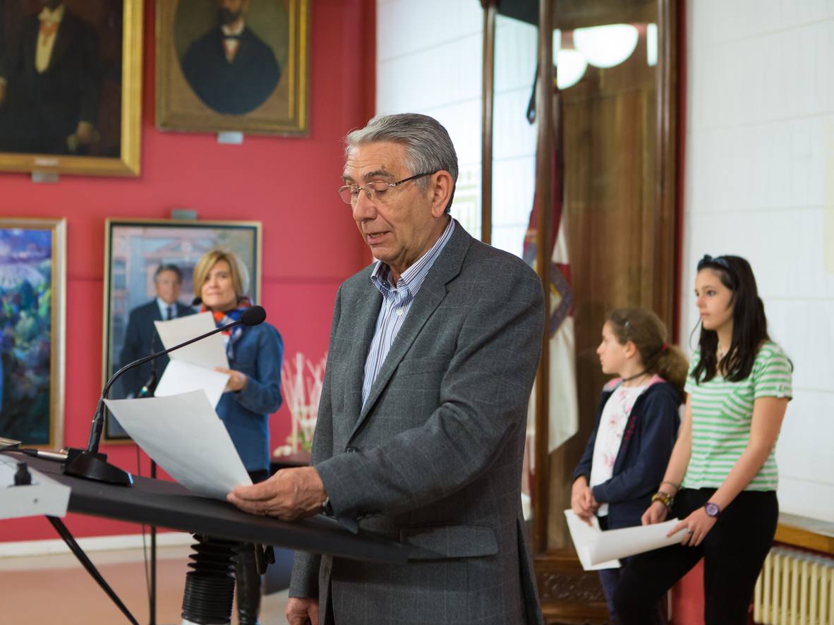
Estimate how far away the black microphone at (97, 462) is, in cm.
165.1
